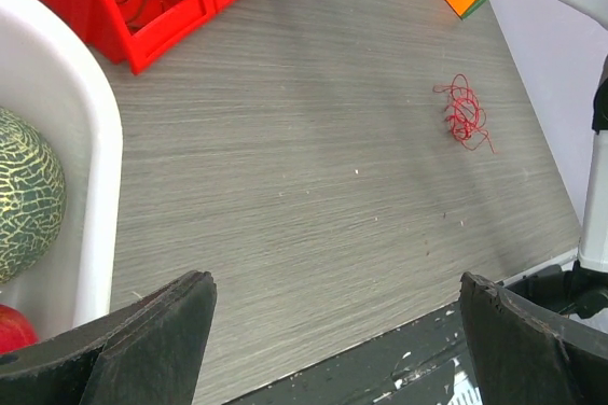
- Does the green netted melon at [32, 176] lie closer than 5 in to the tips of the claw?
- Nope
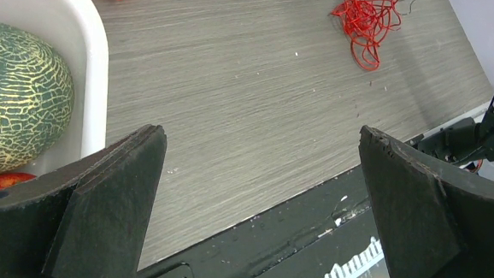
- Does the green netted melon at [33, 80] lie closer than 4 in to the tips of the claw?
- Nope
